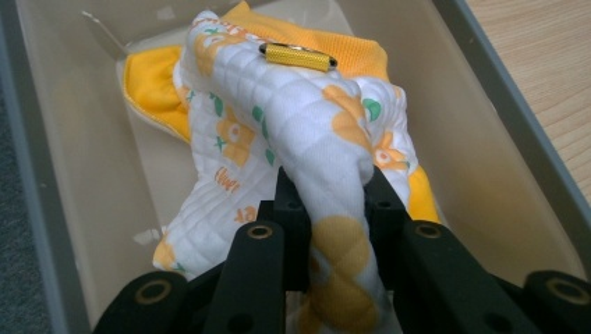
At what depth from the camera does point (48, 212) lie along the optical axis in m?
0.108

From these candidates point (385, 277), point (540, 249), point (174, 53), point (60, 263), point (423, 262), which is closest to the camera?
point (423, 262)

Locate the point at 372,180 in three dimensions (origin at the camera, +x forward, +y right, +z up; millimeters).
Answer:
(92, 23, -4)

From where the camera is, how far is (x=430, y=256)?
63 millimetres

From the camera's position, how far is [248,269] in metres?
0.060

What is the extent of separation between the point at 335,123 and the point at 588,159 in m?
0.242

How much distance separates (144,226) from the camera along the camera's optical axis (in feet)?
0.567

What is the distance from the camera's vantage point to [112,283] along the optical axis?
0.127m

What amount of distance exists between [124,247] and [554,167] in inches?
7.59

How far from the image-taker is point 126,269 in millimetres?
140

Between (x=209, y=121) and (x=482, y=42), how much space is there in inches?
5.25

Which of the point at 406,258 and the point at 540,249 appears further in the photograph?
the point at 540,249

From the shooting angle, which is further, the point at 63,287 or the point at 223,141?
the point at 223,141

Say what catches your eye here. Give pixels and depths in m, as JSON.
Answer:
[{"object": "small cylinder", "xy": [297, 57], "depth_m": 0.099}, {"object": "bin", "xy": [63, 173], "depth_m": 0.123}]

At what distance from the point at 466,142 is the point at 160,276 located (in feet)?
0.506

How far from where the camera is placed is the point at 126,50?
21.0cm

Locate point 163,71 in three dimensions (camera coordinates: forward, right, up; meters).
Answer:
(0.184, -0.081, 0.059)

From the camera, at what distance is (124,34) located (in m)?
0.203
